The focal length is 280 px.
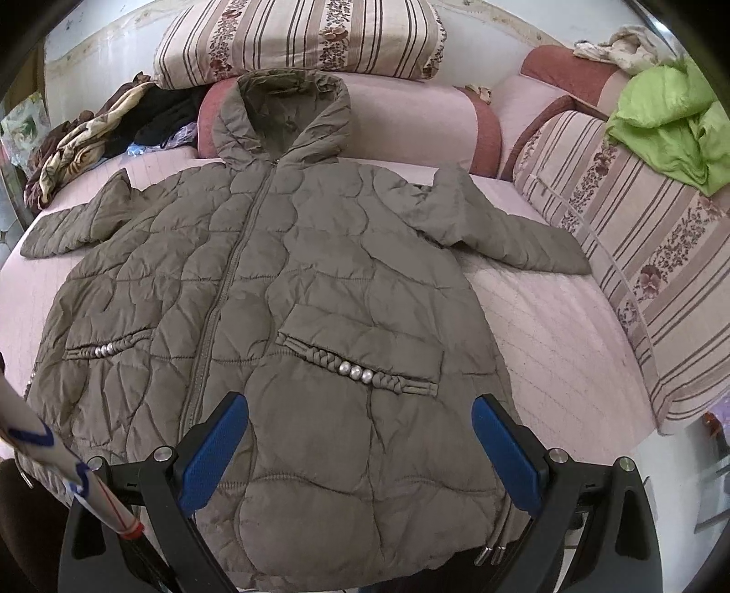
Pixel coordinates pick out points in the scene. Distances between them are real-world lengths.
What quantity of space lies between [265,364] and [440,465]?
6.06 inches

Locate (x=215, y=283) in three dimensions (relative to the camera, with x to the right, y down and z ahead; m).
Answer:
(-0.150, -0.033, 0.264)

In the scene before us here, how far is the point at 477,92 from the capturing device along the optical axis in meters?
0.651

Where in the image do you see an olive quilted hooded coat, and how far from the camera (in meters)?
(283, 283), 0.271 meters

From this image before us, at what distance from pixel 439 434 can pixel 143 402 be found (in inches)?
9.24

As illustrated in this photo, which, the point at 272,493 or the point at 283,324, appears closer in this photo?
the point at 272,493

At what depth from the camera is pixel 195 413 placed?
0.174 m

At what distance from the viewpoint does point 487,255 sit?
14.72 inches

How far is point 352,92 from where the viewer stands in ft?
1.679

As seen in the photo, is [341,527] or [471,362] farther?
[471,362]

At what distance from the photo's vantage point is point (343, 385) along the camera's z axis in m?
0.213

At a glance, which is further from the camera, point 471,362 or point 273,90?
point 273,90

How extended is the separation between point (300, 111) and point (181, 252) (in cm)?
42.7

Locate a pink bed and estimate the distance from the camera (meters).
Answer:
(547, 329), 0.322 meters

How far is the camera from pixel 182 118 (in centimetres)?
52.0

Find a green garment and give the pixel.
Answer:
[671,122]

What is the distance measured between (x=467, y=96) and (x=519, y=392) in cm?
80.6

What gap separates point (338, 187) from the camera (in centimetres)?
41.7

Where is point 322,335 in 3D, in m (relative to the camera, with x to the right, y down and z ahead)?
(-0.032, 0.017, 0.234)

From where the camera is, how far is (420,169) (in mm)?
603
